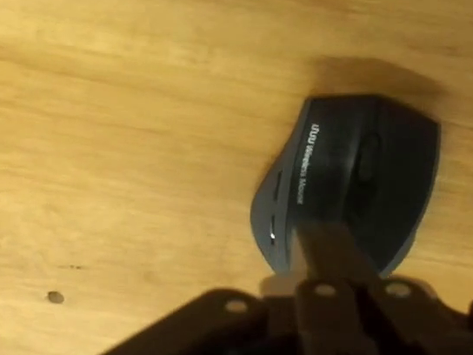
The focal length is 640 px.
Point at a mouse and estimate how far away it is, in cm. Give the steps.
Pixel: (402, 170)
Endpoints: (274, 161), (421, 219)
Span in the image = sqrt((421 - 274)**2 + (219 - 161)**2) = 158 px
True span ~ 5.8 cm
Depth = focal length * true span / span in the image = 640 * 5.8 / 158 = 23.5 cm
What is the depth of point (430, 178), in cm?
23.3
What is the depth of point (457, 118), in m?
0.246
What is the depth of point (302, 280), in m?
0.137
